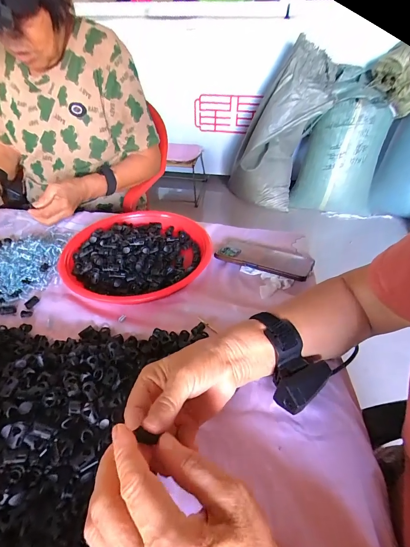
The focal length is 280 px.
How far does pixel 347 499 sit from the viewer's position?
0.846ft

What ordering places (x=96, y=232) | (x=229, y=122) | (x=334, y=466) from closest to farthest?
1. (x=334, y=466)
2. (x=96, y=232)
3. (x=229, y=122)

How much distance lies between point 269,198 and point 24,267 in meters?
1.40

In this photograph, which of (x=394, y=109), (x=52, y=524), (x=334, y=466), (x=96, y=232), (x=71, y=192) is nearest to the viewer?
(x=52, y=524)

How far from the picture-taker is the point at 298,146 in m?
1.63

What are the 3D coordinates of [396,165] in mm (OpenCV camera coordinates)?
(1011, -569, 1492)

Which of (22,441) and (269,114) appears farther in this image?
(269,114)

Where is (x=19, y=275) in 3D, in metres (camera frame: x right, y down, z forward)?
(-0.303, 0.003, 0.460)

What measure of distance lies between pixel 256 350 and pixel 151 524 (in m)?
0.18

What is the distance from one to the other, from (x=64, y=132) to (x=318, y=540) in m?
0.82

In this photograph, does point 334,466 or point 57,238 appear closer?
point 334,466

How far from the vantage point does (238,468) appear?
269mm

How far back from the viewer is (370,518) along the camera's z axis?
24.8 cm

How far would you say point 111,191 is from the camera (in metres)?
0.69

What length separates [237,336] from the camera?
304 millimetres

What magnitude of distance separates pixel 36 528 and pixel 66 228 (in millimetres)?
500

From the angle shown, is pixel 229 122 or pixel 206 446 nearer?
pixel 206 446

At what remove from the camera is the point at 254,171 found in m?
1.51

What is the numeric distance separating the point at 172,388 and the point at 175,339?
0.14 metres

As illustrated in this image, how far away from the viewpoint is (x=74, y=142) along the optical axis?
671mm

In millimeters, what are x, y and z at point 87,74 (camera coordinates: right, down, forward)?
(-260, -439, 623)

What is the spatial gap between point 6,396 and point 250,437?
9.80 inches

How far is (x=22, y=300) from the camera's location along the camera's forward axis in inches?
17.15
